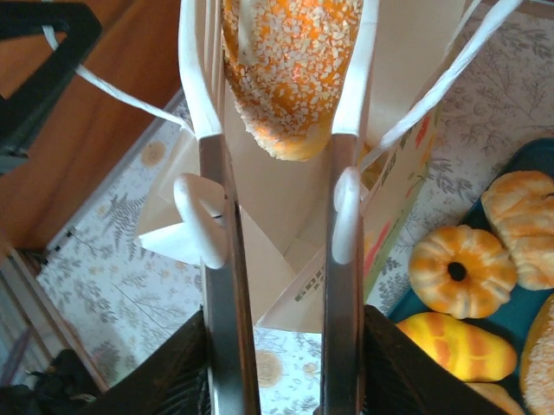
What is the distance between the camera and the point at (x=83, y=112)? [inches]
Estimated at 20.5 in.
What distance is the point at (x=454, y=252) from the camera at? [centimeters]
30.9 cm from the camera.
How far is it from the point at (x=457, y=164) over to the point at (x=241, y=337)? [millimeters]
approx 385 mm
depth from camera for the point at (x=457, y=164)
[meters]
0.386 m.
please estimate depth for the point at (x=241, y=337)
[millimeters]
Maybe 77 mm.
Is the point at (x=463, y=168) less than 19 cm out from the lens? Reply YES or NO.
NO
